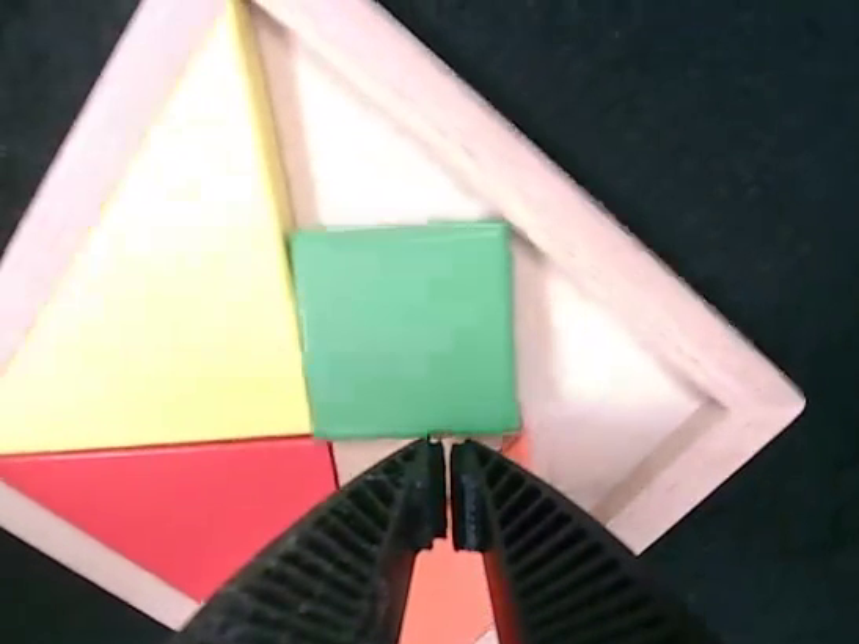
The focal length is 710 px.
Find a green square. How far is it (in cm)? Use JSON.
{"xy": [405, 329], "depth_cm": 12.5}
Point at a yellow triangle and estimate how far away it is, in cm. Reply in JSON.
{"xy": [175, 330], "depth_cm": 12.8}
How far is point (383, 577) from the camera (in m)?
0.097
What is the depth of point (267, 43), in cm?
11.2
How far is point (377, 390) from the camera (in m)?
0.130
